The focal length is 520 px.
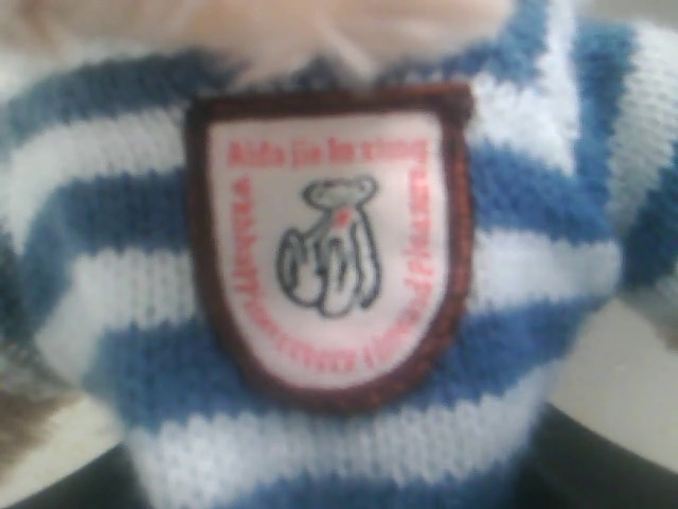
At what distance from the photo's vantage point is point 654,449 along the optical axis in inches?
7.85

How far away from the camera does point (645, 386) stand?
0.650 ft

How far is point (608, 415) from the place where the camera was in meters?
0.20

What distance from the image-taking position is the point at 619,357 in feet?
0.65

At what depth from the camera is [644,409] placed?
199 millimetres
